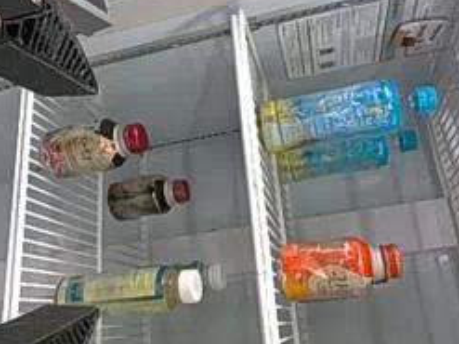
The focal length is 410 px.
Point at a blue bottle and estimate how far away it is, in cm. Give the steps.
Pixel: (327, 157)
Edge pixels: (280, 166), (417, 143)
Span in pixels = sqrt((417 - 280)^2 + (166 - 143)^2) = 139 px
Physical span: about 19.7 cm
Distance = focal length * physical span / span in pixels = 410 * 19.7 / 139 = 58.1 cm
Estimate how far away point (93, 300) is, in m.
0.49
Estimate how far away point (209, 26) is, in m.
0.52
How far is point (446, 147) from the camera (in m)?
0.68
